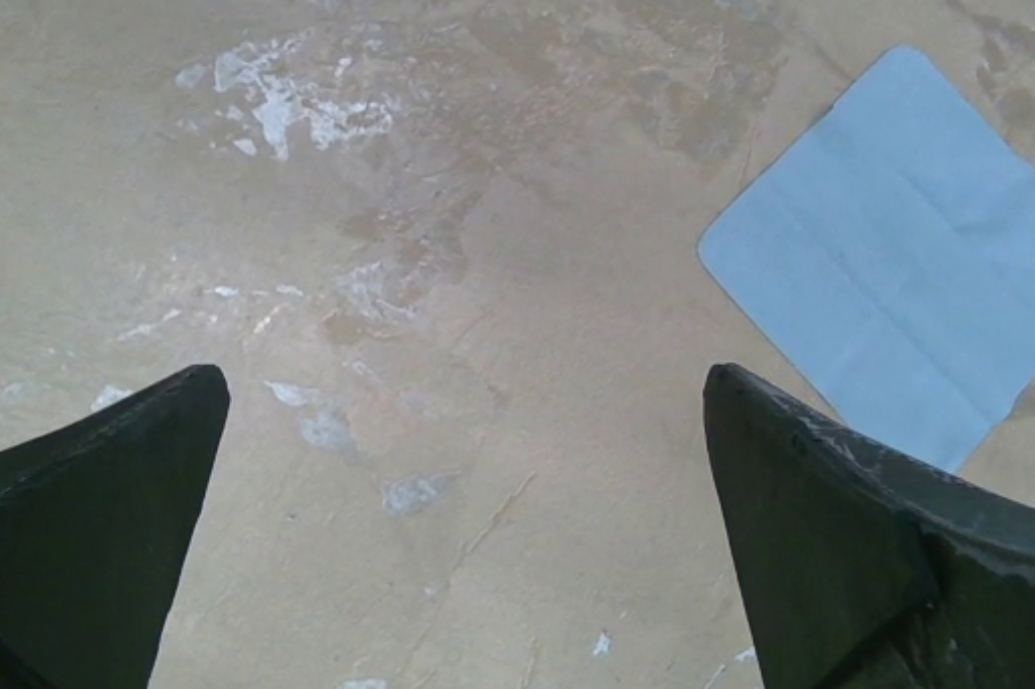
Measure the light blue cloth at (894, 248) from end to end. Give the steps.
True size ≈ 13.5 cm
Edge pixels: (795, 145), (1026, 385)
Apparent size = √((1026 - 795)² + (385 - 145)²) = 333 px
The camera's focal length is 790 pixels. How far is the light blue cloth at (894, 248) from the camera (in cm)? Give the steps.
Depth = focal length × true size / apparent size = 790 × 13.5 / 333 = 32.0 cm
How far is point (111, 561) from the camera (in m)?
0.103
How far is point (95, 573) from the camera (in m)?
0.099
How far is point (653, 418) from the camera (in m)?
0.291
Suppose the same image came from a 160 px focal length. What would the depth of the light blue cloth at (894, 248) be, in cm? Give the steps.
Depth = focal length × true size / apparent size = 160 × 13.5 / 333 = 6.5 cm
